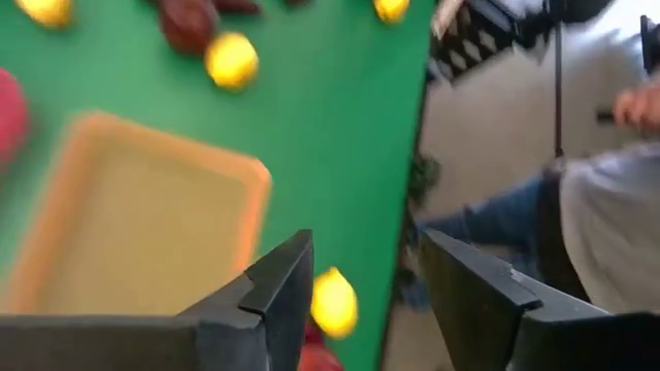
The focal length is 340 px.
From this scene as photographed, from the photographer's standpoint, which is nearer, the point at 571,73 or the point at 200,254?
the point at 200,254

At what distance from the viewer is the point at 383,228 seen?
49.5 cm

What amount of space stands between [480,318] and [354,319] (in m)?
0.41

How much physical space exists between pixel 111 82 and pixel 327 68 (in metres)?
0.28

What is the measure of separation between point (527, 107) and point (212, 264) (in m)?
2.33

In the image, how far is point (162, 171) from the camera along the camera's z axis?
37.9cm

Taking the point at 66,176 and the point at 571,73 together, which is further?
the point at 571,73

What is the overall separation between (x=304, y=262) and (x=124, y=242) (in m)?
0.34

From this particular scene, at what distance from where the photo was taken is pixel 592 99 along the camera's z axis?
241.5 centimetres

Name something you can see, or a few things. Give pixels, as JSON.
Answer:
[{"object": "person", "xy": [597, 206]}]

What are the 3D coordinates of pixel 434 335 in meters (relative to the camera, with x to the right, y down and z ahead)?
(0.460, 0.663, 1.502)

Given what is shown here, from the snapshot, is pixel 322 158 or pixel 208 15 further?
pixel 322 158

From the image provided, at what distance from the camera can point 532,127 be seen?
6.972ft

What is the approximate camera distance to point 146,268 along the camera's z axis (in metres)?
0.35

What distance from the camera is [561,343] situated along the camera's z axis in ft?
0.16

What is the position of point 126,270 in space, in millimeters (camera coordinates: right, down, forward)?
(-216, 85, 346)

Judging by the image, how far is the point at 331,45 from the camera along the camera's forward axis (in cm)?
51.8

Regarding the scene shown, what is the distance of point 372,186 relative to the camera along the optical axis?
0.50 metres
